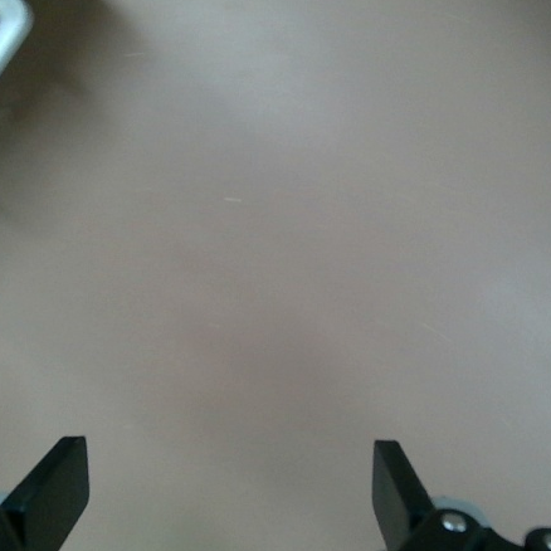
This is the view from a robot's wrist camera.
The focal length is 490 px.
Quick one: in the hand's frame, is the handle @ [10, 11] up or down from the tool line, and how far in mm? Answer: 238mm up.
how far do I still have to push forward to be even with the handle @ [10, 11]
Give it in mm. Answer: 243mm.
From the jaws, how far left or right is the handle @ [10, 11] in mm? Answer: 187mm to the left.
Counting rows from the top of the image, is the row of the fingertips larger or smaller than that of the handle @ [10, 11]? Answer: Larger.
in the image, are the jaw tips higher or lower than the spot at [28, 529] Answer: Higher.
